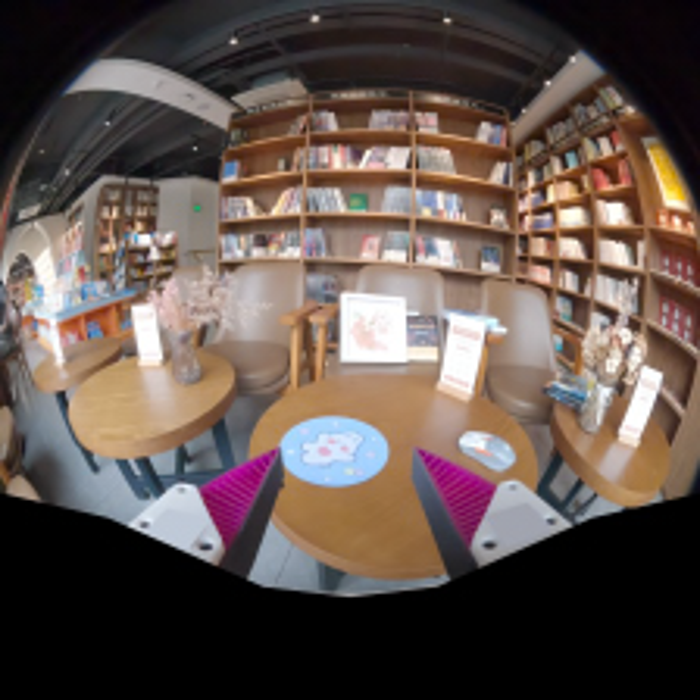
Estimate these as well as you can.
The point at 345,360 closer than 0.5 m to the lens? no
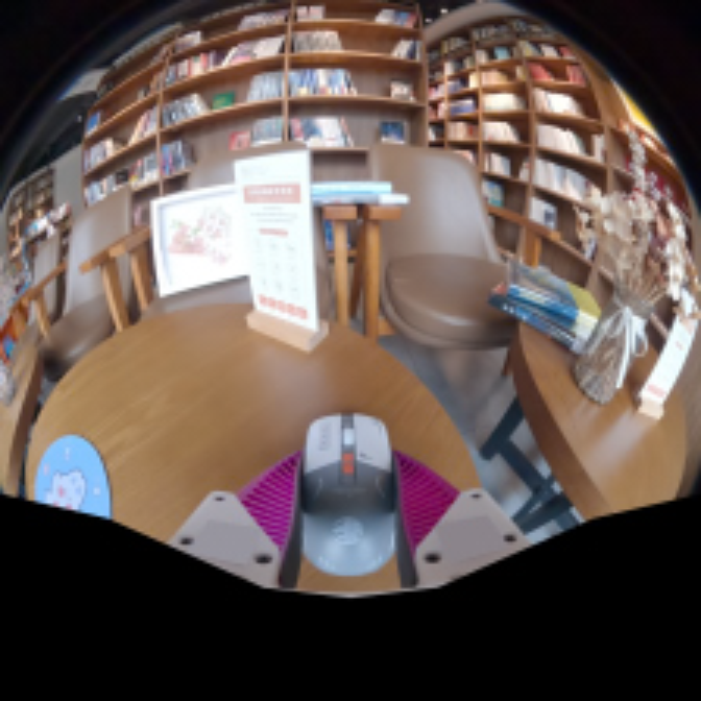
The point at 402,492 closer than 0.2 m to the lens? yes
